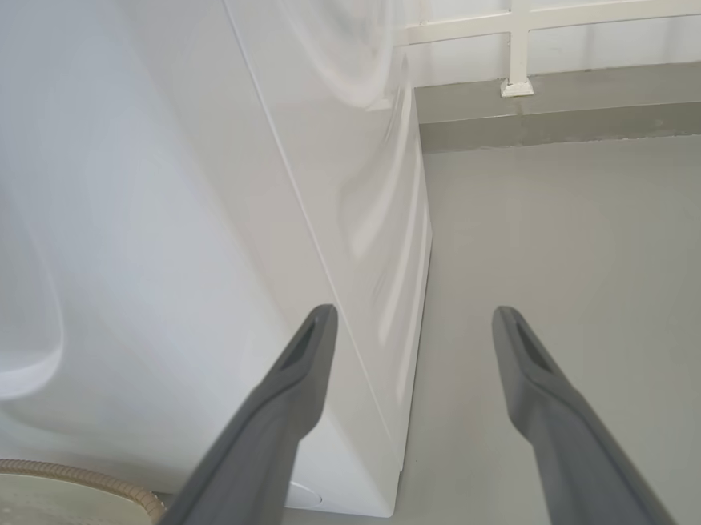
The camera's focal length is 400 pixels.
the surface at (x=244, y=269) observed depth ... 152 mm
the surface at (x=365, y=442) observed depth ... 275 mm
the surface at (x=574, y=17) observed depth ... 819 mm
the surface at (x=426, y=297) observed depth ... 602 mm
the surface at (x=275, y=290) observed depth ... 166 mm
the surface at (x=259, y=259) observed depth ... 157 mm
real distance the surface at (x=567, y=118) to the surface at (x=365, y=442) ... 842 mm
